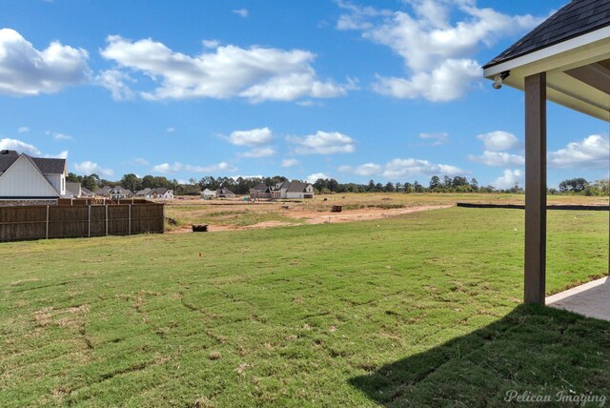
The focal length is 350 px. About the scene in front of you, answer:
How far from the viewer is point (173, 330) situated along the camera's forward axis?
421 centimetres

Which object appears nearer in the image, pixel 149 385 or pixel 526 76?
pixel 149 385

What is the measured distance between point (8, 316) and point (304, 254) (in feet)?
21.4

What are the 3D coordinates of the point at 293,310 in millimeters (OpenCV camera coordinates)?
(-165, 1471, 4801)

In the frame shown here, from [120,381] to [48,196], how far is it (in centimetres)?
3212

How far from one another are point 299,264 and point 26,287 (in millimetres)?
5436

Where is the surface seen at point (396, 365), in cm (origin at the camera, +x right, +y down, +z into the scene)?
(86, 150, 323)

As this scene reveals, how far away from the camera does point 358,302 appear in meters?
5.07

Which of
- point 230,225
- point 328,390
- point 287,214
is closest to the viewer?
point 328,390

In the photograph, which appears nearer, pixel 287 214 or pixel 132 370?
pixel 132 370

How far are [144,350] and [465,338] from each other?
3440mm

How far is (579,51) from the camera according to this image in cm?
425

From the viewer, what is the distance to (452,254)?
902 centimetres

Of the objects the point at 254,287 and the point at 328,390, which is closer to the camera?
the point at 328,390

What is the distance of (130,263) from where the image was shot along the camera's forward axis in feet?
30.8

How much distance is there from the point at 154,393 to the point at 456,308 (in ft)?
12.5

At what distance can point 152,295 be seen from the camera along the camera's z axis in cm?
577

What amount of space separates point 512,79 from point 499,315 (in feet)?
10.9

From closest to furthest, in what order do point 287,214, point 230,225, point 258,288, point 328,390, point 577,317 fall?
point 328,390 → point 577,317 → point 258,288 → point 230,225 → point 287,214

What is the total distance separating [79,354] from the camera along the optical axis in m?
3.63

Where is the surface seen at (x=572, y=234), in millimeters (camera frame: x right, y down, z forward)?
(10017, 1125, 12992)

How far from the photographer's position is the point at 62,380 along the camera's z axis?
10.2 feet

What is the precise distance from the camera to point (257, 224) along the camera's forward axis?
25281 millimetres
